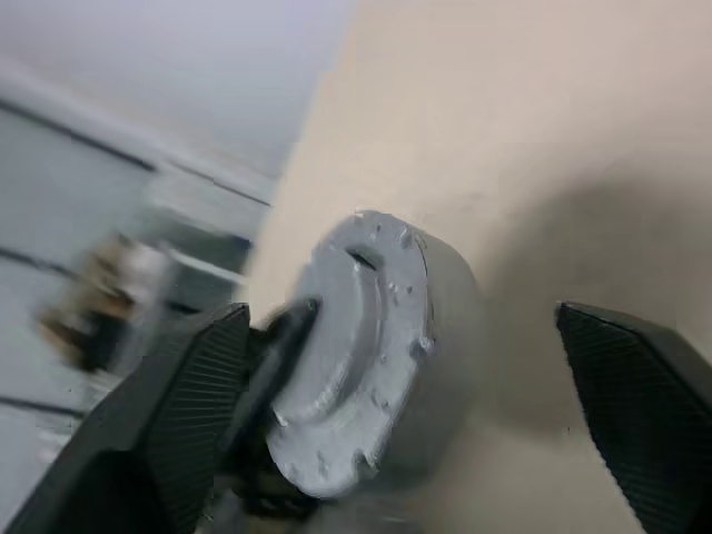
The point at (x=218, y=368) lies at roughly 3.2 inches from the camera.
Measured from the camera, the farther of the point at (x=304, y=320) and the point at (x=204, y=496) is the point at (x=304, y=320).
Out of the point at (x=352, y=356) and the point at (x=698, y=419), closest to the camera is the point at (x=698, y=419).
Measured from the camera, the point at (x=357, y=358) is 4.7 inches away.
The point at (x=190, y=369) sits 2.8 inches from the camera.
